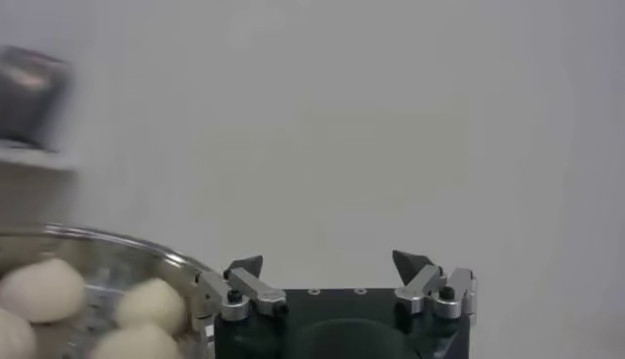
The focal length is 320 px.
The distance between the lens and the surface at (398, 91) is 572 mm.
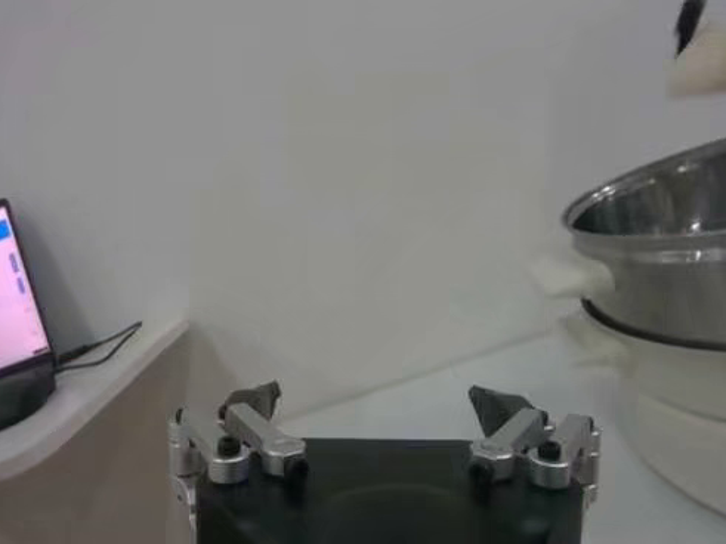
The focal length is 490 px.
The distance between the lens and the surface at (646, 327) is 336 mm.
